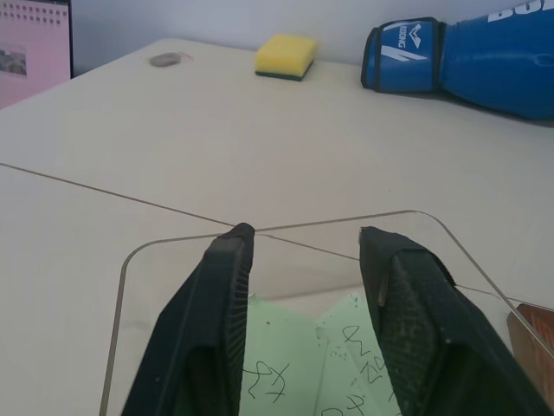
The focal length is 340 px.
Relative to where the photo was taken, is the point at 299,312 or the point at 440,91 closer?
the point at 299,312

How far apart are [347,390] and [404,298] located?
0.108 meters

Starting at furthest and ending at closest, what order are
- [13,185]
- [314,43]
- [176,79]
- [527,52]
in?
[314,43]
[176,79]
[527,52]
[13,185]

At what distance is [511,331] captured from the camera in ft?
0.588

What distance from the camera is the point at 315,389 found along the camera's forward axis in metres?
0.156

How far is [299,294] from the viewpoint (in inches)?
7.70

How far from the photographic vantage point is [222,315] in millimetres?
62

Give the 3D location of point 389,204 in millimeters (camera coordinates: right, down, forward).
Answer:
(91, -4, 274)

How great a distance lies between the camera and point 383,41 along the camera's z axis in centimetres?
45.2

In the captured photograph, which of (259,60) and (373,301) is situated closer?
(373,301)

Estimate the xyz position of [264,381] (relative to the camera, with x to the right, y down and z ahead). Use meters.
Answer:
(-0.006, 0.079, 0.156)

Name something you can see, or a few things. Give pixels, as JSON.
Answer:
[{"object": "pale green note", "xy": [294, 355]}]

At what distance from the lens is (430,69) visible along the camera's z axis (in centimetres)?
43.2

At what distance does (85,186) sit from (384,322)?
0.278 metres

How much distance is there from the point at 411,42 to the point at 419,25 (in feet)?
0.079

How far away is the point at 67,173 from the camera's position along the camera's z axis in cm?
29.3

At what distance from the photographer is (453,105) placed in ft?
1.474
